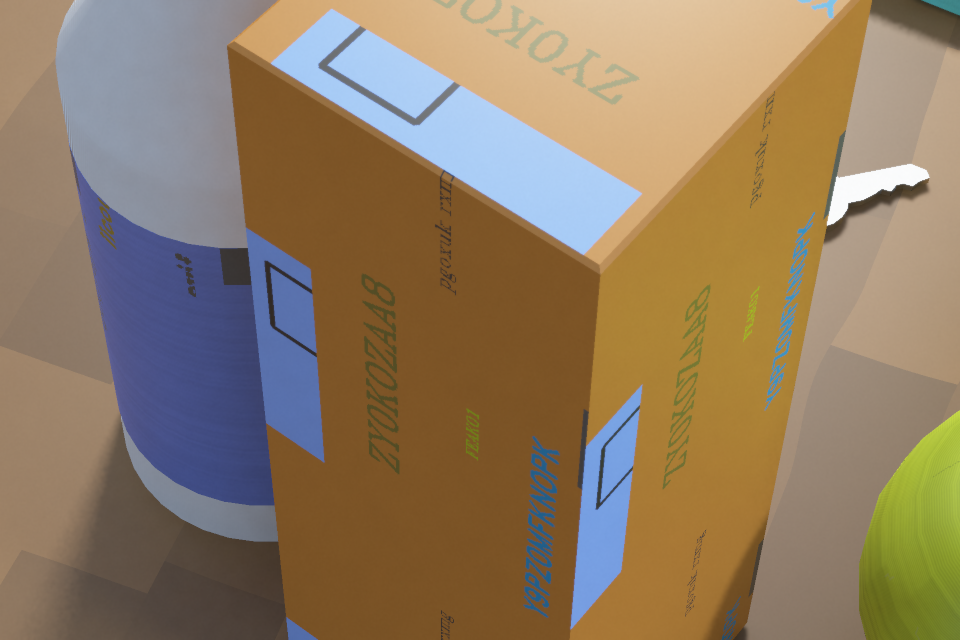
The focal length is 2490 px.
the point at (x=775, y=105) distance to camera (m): 0.364
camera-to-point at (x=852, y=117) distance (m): 0.616
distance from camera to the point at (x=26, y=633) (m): 0.528
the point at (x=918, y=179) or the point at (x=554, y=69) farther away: point at (x=918, y=179)
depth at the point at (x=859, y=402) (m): 0.565
